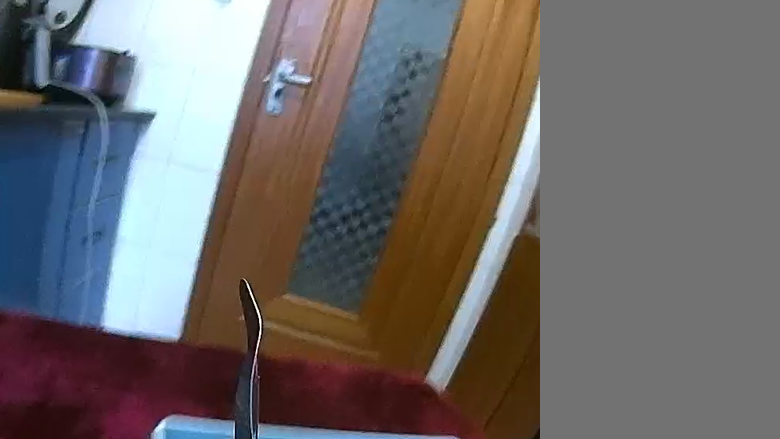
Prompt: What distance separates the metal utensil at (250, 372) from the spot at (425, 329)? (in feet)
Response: 5.0 feet

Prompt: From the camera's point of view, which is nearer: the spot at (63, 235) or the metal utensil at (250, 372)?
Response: The metal utensil at (250, 372)

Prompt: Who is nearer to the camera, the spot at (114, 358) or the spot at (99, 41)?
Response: The spot at (114, 358)

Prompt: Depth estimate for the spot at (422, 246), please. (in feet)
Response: 4.9 feet

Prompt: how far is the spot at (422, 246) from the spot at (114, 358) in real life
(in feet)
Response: 4.0 feet

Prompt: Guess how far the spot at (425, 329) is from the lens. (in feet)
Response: 5.0 feet

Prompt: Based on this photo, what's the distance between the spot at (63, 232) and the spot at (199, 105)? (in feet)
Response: 1.9 feet

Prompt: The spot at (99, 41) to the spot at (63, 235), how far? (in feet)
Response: 2.3 feet

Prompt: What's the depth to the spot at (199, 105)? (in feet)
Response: 4.9 feet

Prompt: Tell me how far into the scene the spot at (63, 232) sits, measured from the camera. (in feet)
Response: 3.8 feet

